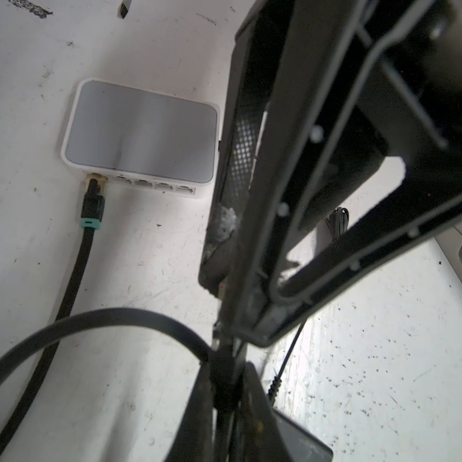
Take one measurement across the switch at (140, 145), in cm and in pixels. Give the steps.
True size ~ 6.9 cm
Edges: (132, 184), (152, 91)
Size in the image = sqrt((152 - 132)**2 + (184 - 91)**2) = 95 px
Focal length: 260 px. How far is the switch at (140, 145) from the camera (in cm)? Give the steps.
Depth = focal length * true size / size in the image = 260 * 6.9 / 95 = 18.9 cm
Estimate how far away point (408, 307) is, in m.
0.220
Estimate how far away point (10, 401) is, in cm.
14.6
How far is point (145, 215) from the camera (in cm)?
19.2
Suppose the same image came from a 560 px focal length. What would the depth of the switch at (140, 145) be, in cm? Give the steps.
Depth = focal length * true size / size in the image = 560 * 6.9 / 95 = 40.7 cm
